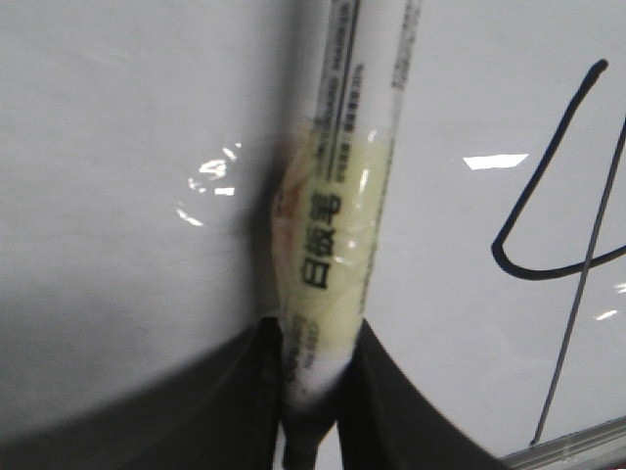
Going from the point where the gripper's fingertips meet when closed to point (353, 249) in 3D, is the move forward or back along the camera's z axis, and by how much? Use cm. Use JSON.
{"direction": "back", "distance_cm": 2.0}

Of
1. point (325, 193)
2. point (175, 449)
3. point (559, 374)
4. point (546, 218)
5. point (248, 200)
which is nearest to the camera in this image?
point (175, 449)

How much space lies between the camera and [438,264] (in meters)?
0.147

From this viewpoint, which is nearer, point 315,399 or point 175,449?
point 175,449

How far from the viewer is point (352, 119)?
0.091 meters

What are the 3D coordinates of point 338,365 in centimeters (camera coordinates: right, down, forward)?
(0.5, 3.1, 10.0)

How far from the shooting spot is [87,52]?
9.8 centimetres

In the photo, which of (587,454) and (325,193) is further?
(587,454)

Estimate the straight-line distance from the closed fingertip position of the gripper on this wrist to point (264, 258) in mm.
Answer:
26

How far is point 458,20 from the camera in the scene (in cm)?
12.8

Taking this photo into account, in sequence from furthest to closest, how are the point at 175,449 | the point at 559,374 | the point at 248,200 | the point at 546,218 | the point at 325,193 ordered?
the point at 559,374 > the point at 546,218 > the point at 248,200 > the point at 325,193 > the point at 175,449

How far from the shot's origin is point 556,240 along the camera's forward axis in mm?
164

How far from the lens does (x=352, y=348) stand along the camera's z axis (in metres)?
0.096

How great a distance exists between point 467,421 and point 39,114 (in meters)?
0.157

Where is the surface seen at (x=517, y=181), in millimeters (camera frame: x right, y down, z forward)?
(63, -10, 151)

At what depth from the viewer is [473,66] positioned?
5.26 inches

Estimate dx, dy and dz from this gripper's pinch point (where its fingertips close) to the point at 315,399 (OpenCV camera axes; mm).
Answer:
(1, 5, -15)

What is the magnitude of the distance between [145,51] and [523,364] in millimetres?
157

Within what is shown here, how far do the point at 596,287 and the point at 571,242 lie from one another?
2.5cm

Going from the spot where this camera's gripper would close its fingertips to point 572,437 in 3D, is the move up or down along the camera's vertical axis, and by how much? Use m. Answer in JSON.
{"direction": "down", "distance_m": 0.053}

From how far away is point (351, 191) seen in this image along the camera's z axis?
0.094 meters

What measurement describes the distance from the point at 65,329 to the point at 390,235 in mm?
85

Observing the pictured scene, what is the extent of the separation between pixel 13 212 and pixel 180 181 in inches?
1.33

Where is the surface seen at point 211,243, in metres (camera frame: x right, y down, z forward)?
(-0.025, 0.007, 0.117)

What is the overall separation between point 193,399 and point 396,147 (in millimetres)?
85

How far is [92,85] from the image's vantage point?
99 millimetres

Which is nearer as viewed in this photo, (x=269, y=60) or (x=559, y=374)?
(x=269, y=60)
